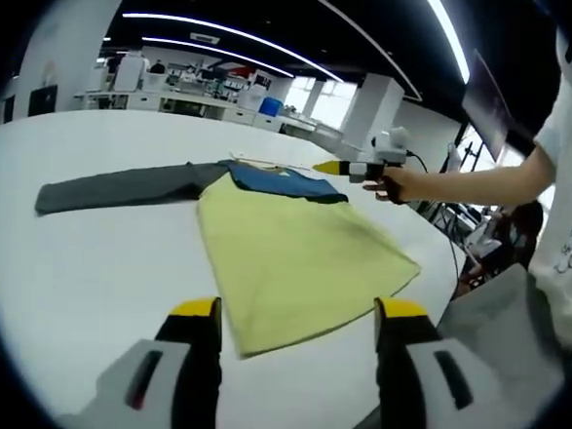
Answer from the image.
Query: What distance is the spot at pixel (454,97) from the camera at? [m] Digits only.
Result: 2.731
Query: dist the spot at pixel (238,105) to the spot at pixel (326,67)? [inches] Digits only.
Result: 162.2
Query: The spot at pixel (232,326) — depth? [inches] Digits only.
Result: 6.2
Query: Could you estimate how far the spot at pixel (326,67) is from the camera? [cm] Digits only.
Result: 479.6
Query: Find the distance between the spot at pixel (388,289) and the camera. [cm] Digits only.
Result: 27.0
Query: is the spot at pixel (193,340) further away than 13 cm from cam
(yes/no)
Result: no
